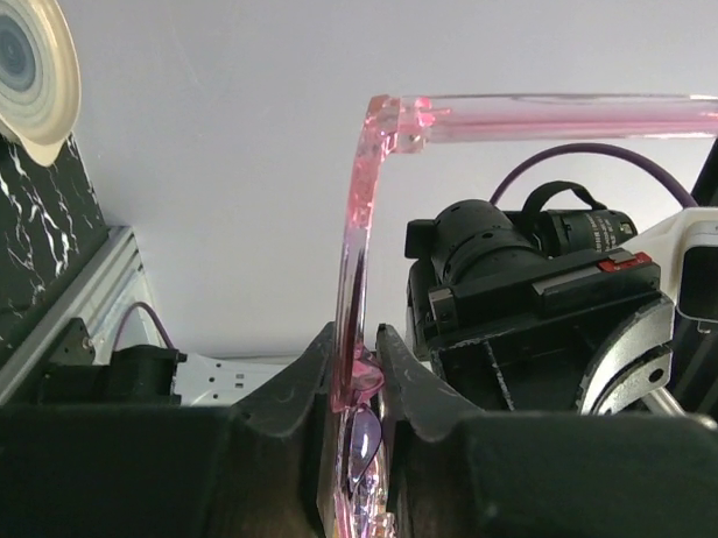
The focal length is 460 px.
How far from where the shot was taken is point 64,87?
0.533 meters

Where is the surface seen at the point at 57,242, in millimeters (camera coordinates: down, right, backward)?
(-31, -359, -540)

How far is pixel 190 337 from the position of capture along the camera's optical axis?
0.893m

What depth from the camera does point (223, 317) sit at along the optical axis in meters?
0.871

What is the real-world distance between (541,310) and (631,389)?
56 mm

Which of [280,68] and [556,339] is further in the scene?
[280,68]

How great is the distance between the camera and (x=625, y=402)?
19.8 centimetres

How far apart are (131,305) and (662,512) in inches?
31.69

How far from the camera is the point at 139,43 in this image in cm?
59.6

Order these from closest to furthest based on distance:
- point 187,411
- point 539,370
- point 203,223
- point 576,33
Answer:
point 187,411 → point 539,370 → point 576,33 → point 203,223

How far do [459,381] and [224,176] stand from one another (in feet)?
2.008

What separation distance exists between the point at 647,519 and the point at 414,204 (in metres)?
0.731

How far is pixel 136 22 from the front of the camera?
1.911ft

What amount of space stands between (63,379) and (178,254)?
0.332 meters

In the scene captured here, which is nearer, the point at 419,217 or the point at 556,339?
the point at 556,339

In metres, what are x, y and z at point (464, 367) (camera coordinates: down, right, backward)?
(0.041, 0.044, -0.190)

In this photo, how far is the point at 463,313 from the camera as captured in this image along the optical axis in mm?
197

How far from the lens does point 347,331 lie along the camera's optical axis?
107 millimetres

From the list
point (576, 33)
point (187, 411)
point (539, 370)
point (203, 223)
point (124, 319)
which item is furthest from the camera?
point (203, 223)

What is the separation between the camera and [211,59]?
61.7 centimetres

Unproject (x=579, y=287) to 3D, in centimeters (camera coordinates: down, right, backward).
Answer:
(0.7, 9.1, -18.5)

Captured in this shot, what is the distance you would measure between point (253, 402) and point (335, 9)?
63.0 centimetres

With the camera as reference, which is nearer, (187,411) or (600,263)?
(187,411)
